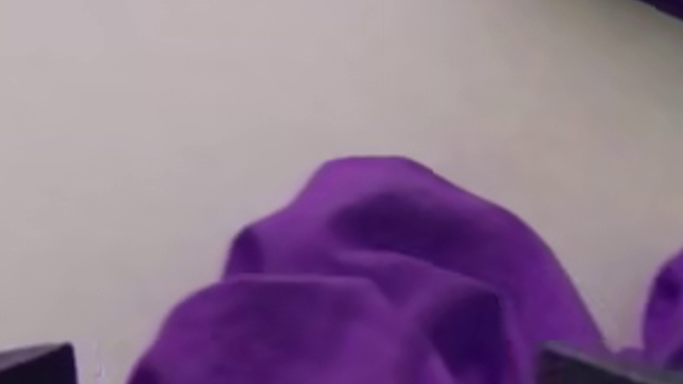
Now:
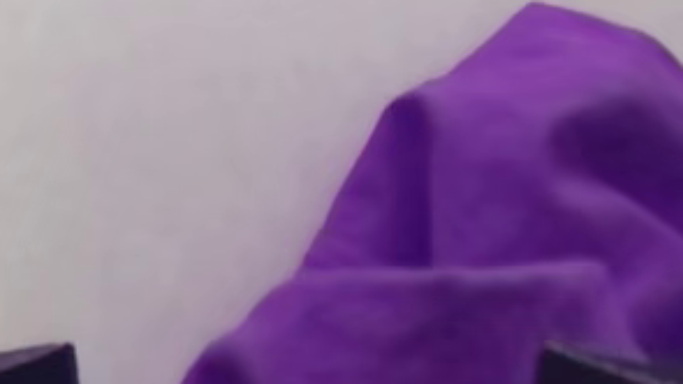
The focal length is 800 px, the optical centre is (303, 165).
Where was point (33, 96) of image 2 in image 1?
[4, 268]
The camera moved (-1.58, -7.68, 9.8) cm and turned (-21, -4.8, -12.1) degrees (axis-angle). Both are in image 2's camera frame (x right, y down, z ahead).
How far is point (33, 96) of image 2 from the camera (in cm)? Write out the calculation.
Match in image 1: (4, 268)
Lens distortion: too large to triangulate
Depth by eye ≈ 21.3 cm
